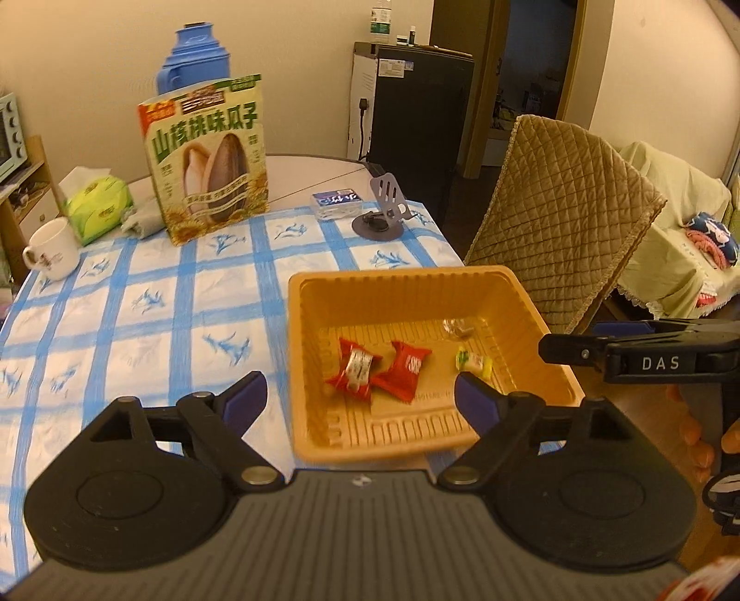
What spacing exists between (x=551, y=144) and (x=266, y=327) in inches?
29.51

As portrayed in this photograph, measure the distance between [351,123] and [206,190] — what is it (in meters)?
0.784

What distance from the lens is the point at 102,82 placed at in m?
0.767

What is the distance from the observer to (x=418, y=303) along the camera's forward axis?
0.414m

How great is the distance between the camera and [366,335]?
40.5 cm

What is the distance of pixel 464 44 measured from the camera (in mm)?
2041

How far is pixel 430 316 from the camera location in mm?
427

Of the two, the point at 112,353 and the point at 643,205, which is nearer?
the point at 112,353

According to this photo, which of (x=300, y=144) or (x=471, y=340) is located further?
(x=300, y=144)

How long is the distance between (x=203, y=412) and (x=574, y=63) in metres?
2.136

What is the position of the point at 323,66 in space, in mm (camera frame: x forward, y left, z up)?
(992, 128, 771)

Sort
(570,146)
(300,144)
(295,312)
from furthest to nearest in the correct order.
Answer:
(300,144), (570,146), (295,312)

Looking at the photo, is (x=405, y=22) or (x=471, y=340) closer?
(x=471, y=340)

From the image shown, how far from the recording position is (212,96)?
407 mm

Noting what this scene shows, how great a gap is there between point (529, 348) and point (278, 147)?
1.106 metres

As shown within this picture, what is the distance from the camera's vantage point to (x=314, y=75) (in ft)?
3.303

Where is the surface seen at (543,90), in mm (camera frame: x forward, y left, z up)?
(3272, -2236, 2478)

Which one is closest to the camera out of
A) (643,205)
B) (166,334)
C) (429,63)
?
(166,334)

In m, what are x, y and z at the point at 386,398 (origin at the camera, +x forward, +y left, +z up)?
(0.345, -0.027, -0.109)

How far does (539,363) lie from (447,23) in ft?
9.053

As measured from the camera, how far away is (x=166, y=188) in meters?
0.438

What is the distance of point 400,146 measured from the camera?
94.2 centimetres

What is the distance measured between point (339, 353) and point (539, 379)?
0.226m
